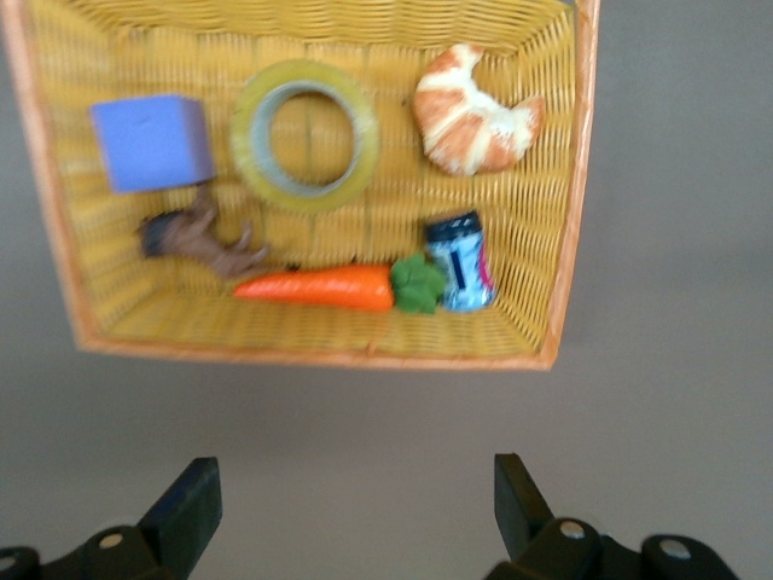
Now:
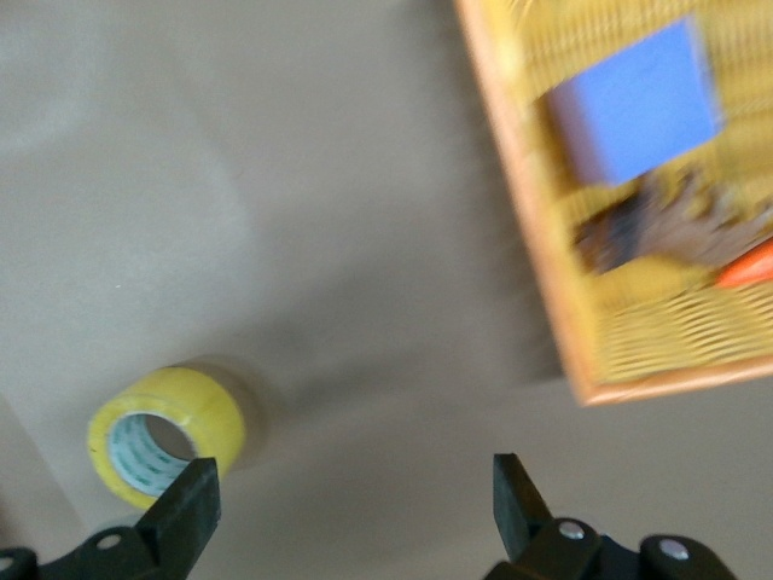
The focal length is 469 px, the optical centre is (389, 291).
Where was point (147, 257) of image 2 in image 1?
out of view
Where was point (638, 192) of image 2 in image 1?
[187, 207]
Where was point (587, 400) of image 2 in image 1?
[82, 344]
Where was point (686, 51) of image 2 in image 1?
[172, 116]
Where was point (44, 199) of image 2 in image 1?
out of view
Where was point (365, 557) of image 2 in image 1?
out of view
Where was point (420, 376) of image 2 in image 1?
[16, 300]
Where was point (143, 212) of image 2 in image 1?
out of view
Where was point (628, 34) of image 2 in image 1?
[197, 88]
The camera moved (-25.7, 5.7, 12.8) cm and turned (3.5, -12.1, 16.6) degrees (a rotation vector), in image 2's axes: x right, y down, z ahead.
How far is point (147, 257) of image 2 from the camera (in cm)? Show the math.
Match in image 1: out of view, so can't triangulate
Depth by eye ≈ 36.8 cm
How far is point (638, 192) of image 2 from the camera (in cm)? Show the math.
Match in image 1: (187, 207)
Lens distortion: small
Corrected for the turn = (187, 207) rotated by (-3.5, 12.1, -16.6) degrees = (286, 284)
Parallax in x = 286 - 638 = -352 px
Pixels from centre = 286 - 389 = -103 px
Depth = (focal length × move right - pixels from centre × move ahead) / parallax = (469 × (-25.7) - (-103) × 12.8) / (-352) = (-12053.3 - (-1318.4)) / (-352) = -10734.9 / (-352) = 30.5 cm
